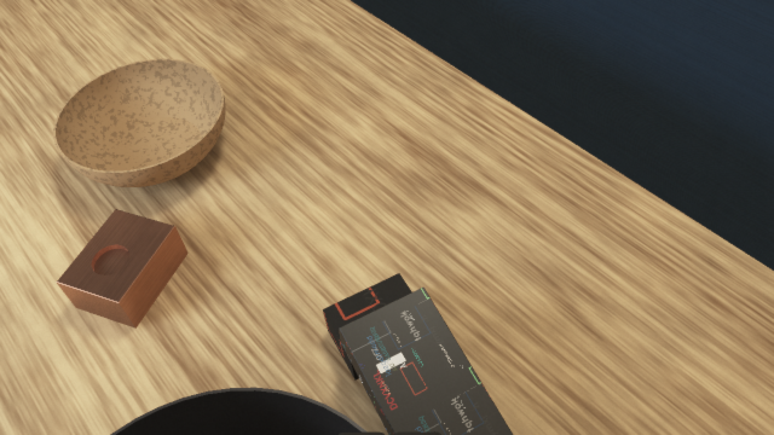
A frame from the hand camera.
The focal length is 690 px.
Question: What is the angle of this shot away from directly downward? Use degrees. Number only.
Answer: 40

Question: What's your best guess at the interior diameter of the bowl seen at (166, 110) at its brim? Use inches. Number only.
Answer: 5.5

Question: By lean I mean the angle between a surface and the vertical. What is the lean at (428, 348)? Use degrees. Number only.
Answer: 79

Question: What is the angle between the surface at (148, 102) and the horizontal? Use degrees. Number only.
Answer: 43

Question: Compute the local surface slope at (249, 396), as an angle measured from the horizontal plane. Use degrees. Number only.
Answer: 89

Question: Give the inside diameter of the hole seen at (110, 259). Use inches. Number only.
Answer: 1.1

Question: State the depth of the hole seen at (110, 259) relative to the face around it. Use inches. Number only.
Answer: 0.2

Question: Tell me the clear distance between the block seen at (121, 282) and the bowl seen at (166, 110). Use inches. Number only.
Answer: 1.1

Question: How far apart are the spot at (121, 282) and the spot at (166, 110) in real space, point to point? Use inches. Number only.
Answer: 8.6

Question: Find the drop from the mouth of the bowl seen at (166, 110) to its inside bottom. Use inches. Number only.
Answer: 1.7

